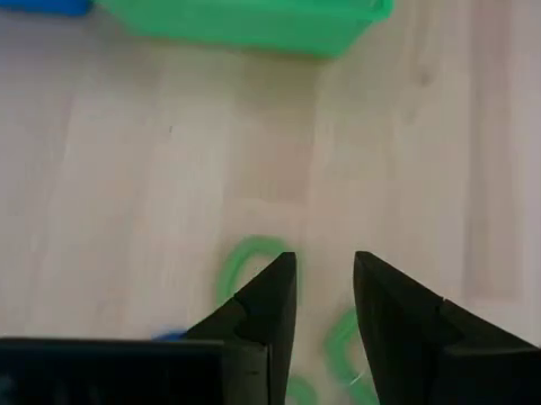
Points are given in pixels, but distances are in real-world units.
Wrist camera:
the spot at (34, 270) to the spot at (382, 200) dist:
20 cm.
depth to the spot at (50, 176):
21 cm.
the spot at (223, 261) depth from viewpoint:
20 cm.
